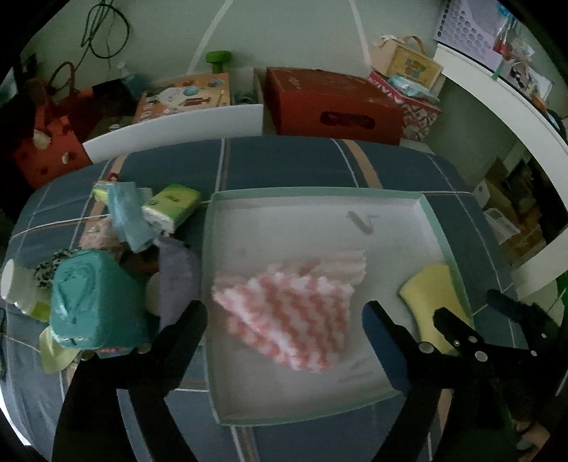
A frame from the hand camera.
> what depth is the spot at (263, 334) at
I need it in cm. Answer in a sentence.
I'd say 15.4 cm.
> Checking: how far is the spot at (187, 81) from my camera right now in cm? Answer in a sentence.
The spot at (187, 81) sits about 38.6 cm away.
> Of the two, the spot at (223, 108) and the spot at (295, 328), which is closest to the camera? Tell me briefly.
Should be the spot at (295, 328).
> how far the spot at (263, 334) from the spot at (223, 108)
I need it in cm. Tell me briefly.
37.4 cm
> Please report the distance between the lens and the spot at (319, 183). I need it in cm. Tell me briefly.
Roughly 29.7 cm from the viewpoint.
